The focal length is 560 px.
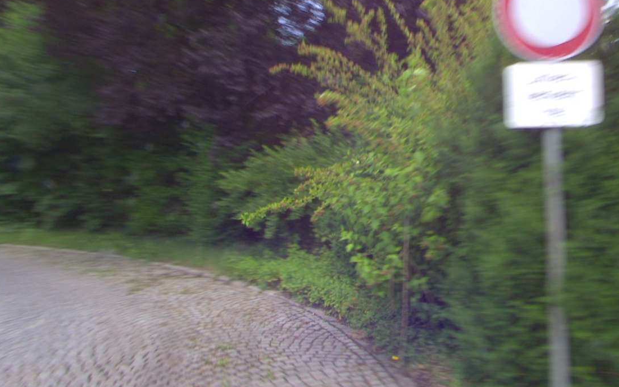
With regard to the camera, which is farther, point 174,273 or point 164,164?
point 164,164

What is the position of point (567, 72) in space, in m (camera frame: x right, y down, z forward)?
(1.46, -0.66, 2.96)

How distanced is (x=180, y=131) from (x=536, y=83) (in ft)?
35.2

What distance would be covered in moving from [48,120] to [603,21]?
41.3 feet

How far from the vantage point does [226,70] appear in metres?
10.3

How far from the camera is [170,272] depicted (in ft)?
33.8

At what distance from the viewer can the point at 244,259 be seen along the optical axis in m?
9.20

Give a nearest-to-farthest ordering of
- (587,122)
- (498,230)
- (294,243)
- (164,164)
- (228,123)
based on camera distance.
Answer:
(587,122), (498,230), (294,243), (228,123), (164,164)

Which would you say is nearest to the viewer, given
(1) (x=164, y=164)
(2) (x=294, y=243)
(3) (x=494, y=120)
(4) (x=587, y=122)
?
(4) (x=587, y=122)

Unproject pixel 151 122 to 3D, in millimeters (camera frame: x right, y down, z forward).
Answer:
(-3210, -1422, 12019)

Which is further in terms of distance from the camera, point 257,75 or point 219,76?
point 257,75

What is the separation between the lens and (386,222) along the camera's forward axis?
5401mm

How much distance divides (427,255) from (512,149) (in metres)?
2.03

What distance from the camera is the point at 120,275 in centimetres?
975

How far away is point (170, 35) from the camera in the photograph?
11846 mm

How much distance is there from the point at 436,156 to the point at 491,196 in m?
1.52

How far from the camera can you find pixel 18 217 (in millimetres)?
16094

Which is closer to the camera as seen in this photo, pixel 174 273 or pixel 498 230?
pixel 498 230

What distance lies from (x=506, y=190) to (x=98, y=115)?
40.6 ft

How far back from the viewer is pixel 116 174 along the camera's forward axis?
14440 millimetres

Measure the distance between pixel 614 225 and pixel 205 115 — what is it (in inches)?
354

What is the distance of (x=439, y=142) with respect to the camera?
4673 millimetres

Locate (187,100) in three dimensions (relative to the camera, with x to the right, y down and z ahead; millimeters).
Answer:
(-2654, -2009, 12776)
